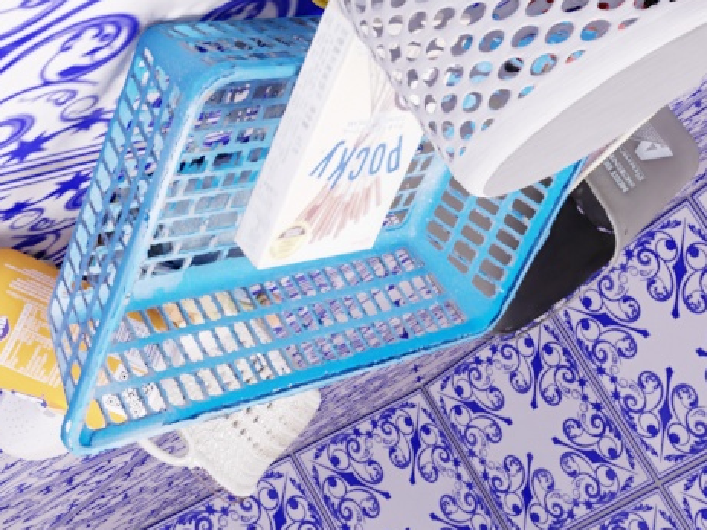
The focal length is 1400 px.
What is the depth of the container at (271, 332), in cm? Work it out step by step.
Opposite edges: (73, 234), (549, 234)
Real span ~ 28.6 cm
Apparent span = 549 - 73 = 476 px
Depth = focal length * real span / apparent span = 1400 * 28.6 / 476 = 84.1 cm
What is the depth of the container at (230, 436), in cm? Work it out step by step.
Opposite edges: (143, 448), (320, 396)
Real span ~ 17.5 cm
Apparent span = sqrt((320 - 143)**2 + (448 - 396)**2) = 184 px
Depth = focal length * real span / apparent span = 1400 * 17.5 / 184 = 133.2 cm
